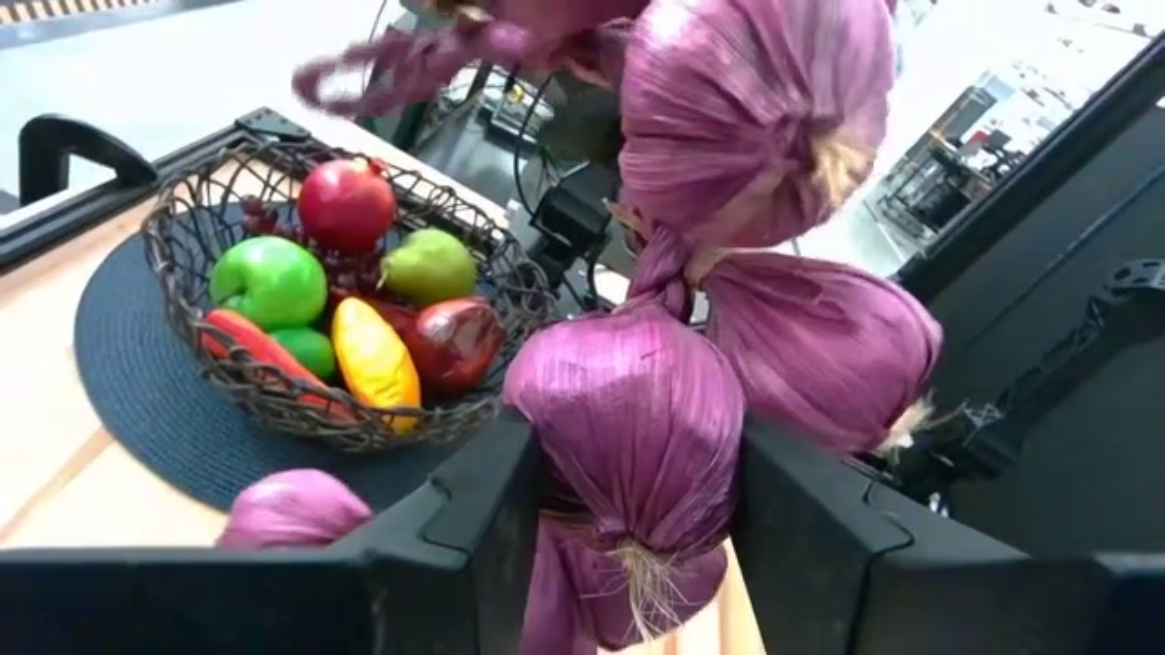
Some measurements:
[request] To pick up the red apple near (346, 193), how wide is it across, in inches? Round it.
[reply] approximately 3 in
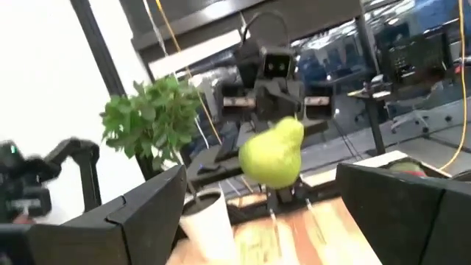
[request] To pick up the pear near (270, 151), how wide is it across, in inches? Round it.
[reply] approximately 3 in
